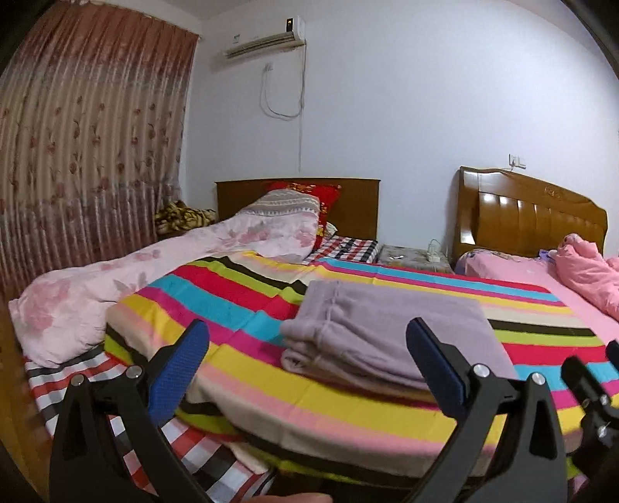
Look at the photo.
quick check: the point at <293, 426> or the point at <159, 118> closer to cam? Reply in plain English. Comparing the point at <293, 426> and the point at <159, 118>, the smaller distance from the camera belongs to the point at <293, 426>.
Measure the point at <293, 426> to the point at <231, 112>, straight line. No need to be exact. Reply in plain English. The distance from the point at <293, 426> to the point at <231, 112> is 8 feet.
Could you estimate how far the point at <204, 148> is from the camera? No need to be exact. Reply in plain English. The distance from the camera to the point at <204, 148> is 7 feet.
